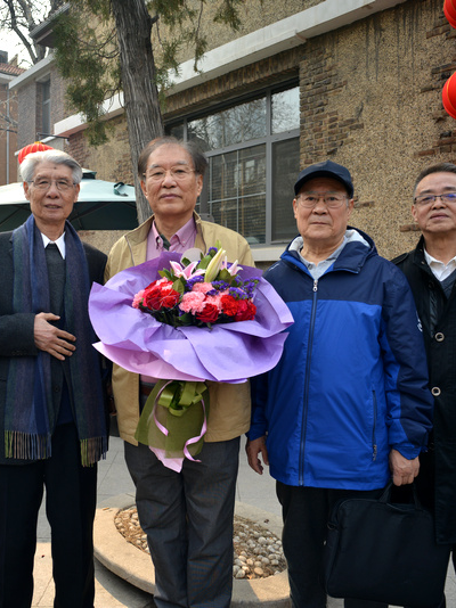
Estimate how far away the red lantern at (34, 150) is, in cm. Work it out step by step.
Opposite edges: (17, 163), (51, 147)
Physical span: about 18.7 cm
Span in the image = sqrt((51 - 17)^2 + (163 - 147)^2) = 38 px
Focal length: about 490 px
Depth = focal length * physical span / span in the image = 490 * 18.7 / 38 = 241.1 cm
